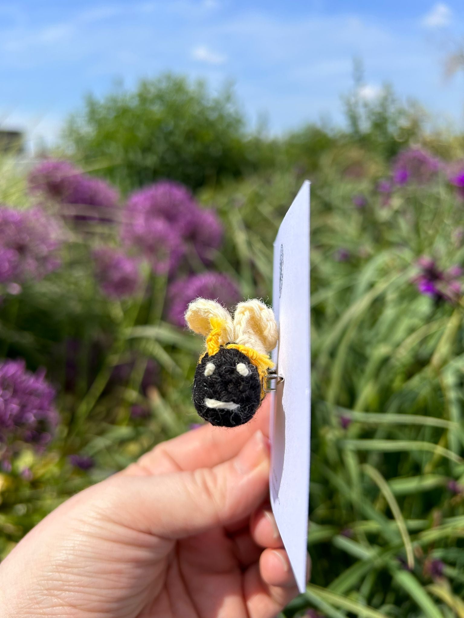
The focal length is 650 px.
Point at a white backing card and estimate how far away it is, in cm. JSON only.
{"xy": [294, 384], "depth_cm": 16.2}
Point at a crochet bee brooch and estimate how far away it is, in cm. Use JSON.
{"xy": [232, 359], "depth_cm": 17.0}
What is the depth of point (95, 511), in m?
0.220
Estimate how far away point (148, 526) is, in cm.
22.1
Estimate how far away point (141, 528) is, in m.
0.221
